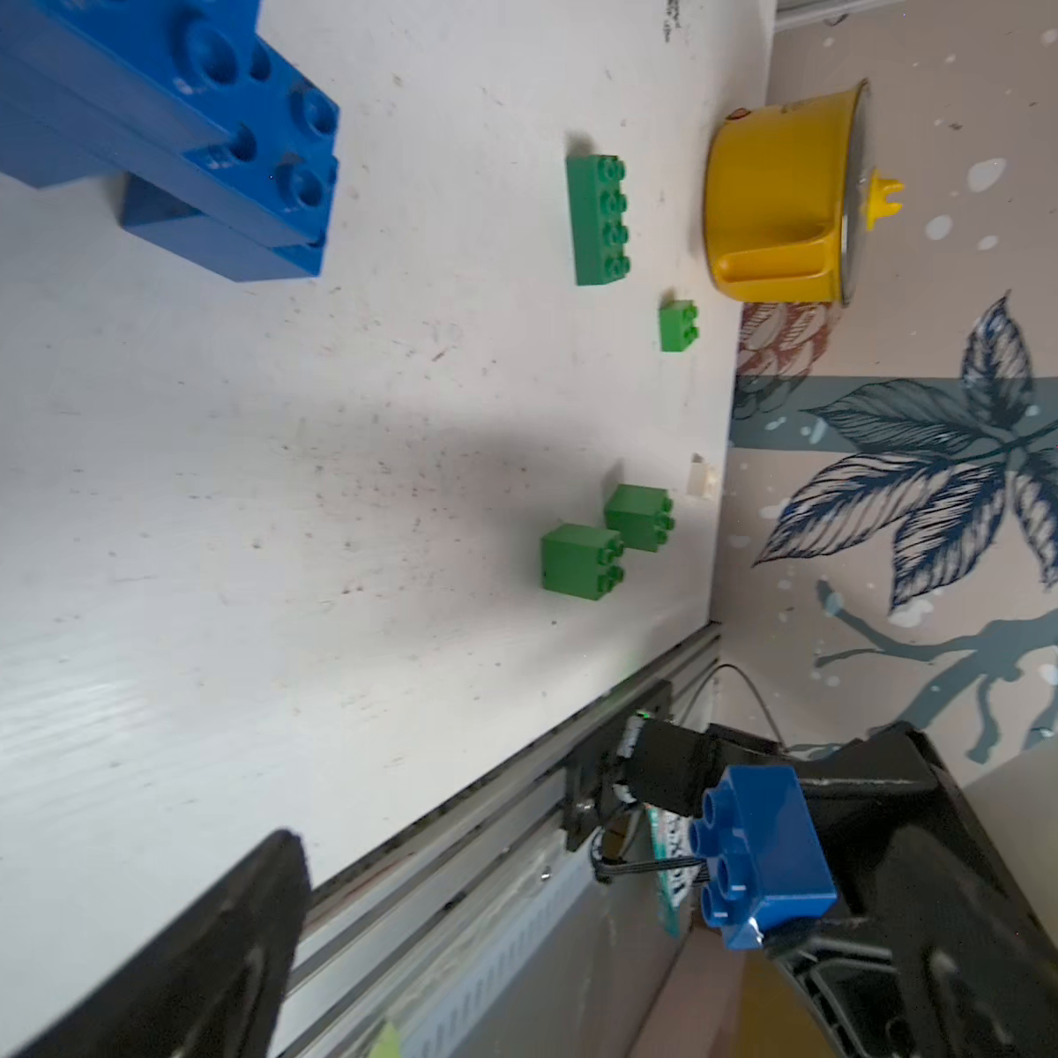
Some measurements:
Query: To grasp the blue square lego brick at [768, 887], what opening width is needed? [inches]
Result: Looks like 1.1 inches.
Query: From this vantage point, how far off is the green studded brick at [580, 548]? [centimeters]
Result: I'd estimate 34.8 centimeters.
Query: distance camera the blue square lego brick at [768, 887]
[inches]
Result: It's about 5.6 inches away.
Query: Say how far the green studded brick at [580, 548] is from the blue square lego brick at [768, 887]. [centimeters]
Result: Just about 22.2 centimeters.
